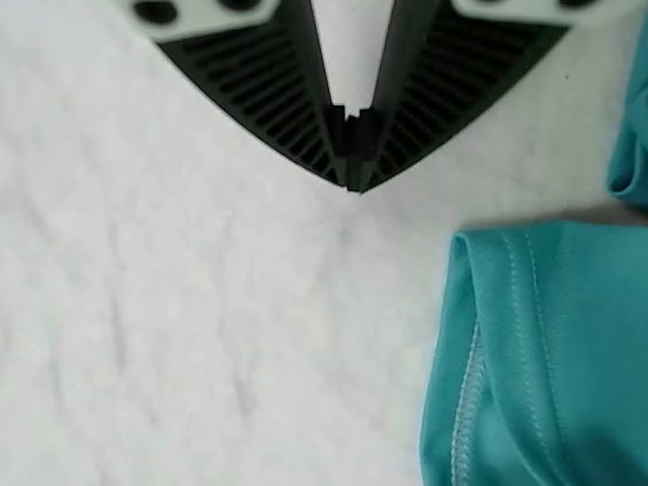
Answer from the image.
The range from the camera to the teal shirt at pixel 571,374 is 0.140m.
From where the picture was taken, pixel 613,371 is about 0.137m away.
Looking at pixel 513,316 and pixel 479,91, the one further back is pixel 513,316.
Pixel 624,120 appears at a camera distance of 0.147m.
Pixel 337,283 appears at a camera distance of 0.147m.
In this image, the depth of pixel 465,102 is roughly 0.097m.
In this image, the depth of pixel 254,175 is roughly 0.143m.
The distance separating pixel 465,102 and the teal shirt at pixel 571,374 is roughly 0.085m.
